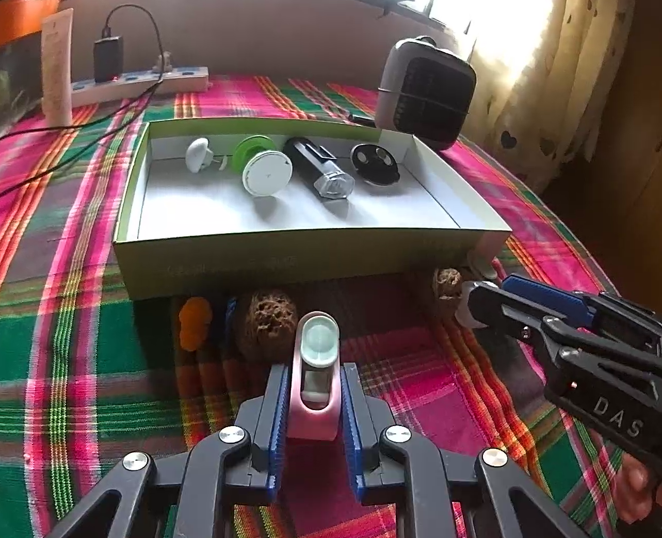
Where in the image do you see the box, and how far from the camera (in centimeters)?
[312,256], 15.1 centimeters

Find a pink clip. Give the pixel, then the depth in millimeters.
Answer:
(313, 380), 107 millimeters

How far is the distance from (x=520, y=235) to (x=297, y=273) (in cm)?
25.5

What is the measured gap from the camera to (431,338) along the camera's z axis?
0.162 meters

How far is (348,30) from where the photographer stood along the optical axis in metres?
0.530

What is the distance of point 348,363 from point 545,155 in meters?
0.963

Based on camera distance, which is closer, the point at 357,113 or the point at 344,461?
the point at 344,461

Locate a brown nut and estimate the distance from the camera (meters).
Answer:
(268, 325), 0.118 meters

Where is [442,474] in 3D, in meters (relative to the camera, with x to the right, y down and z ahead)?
(0.027, 0.047, 0.060)

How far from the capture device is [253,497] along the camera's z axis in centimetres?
5.9

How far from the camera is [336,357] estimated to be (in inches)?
4.46

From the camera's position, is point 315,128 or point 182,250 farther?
point 315,128

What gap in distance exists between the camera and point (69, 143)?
21.8 centimetres

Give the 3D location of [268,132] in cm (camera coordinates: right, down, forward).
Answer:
(-4.9, -11.2, 24.0)

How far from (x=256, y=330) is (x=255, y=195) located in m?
0.118

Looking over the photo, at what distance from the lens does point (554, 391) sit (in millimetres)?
77

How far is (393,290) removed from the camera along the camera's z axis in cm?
17.9

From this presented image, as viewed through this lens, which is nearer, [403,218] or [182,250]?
[182,250]

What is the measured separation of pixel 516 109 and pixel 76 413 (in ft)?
3.137

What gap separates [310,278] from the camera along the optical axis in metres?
0.162
